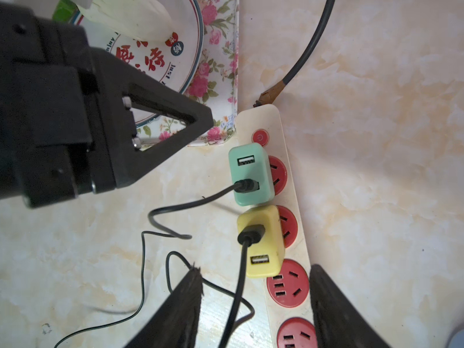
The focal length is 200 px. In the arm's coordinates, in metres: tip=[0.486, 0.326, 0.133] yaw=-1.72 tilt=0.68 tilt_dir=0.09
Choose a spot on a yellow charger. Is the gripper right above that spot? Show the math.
Yellow charger: pixel (263, 241)
Spot straight below the gripper: (267, 259)
Gap right in the image ≈ -0.003 m
Gap up in the image ≈ 0.011 m
Image right, in the arm's axes = (cos(yaw), sin(yaw)) = (cos(-1.72), sin(-1.72)) = (-0.149, -0.989)
Image up, in the arm's axes = (-sin(yaw), cos(yaw)) = (0.989, -0.149)
Move = gap right × image right + gap up × image up = -0.003 × (-0.149, -0.989) + 0.011 × (0.989, -0.149) = (0.011, 0.001) m
Goal = tip + move = (0.486, 0.326) + (0.011, 0.001) = (0.497, 0.327) m
Length of the move = √(0.011² + 0.001²) = 0.011 m
Lined up (within 0.02 m)? 0.011 < 0.02, so yes
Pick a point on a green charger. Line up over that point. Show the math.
Green charger: pixel (250, 175)
Spot straight below the gripper: (267, 259)
Gap right in the image ≈ -0.011 m
Gap up in the image ≈ 0.053 m
Image right, in the arm's axes = (cos(yaw), sin(yaw)) = (cos(-1.72), sin(-1.72)) = (-0.149, -0.989)
Image up, in the arm's axes = (-sin(yaw), cos(yaw)) = (0.989, -0.149)
Move = gap right × image right + gap up × image up = -0.011 × (-0.149, -0.989) + 0.053 × (0.989, -0.149) = (0.054, 0.003) m
Goal = tip + move = (0.486, 0.326) + (0.054, 0.003) = (0.540, 0.329) m
Length of the move = √(0.054² + 0.003²) = 0.054 m
Lined up before the move (within 0.02 m)? 0.054 ≥ 0.02, so no
